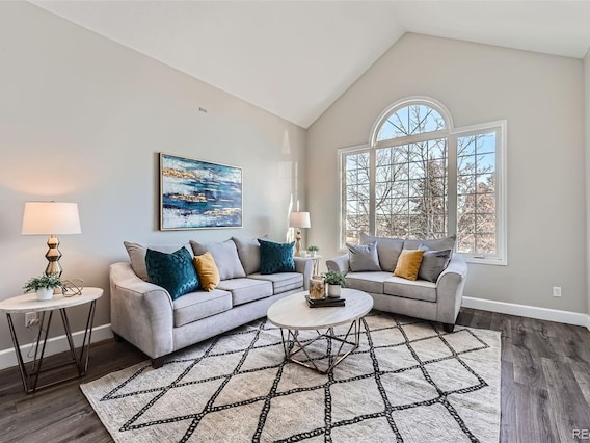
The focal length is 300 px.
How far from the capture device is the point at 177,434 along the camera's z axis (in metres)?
1.66

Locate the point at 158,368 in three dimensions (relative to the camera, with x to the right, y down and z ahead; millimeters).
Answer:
(-1075, 1162, 2399)

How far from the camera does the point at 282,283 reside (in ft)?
11.6

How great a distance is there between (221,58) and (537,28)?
342 cm

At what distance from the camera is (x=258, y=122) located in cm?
467

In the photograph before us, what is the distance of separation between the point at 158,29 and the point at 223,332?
10.2 ft

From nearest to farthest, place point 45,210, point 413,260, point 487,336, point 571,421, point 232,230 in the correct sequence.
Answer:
point 571,421 < point 45,210 < point 487,336 < point 413,260 < point 232,230

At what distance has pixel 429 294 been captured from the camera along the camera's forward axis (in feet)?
10.0

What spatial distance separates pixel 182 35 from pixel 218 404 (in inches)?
137

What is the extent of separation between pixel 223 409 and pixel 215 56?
142 inches

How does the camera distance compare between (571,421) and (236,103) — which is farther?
(236,103)

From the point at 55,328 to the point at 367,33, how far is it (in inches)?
194

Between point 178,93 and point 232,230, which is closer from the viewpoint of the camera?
point 178,93

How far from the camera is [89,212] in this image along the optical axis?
293 cm

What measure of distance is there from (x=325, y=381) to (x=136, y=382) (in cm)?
137

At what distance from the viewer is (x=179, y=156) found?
3.60 meters

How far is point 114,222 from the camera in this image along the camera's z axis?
122 inches

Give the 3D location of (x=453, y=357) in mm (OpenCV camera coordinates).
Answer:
(1335, 1139, 2442)

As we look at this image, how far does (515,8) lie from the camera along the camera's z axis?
109 inches

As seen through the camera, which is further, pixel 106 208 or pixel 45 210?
pixel 106 208

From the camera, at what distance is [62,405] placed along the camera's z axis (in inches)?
77.6

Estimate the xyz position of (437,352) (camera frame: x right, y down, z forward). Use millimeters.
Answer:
(1251, 1137, 2542)

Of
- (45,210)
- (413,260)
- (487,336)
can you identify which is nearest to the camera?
(45,210)
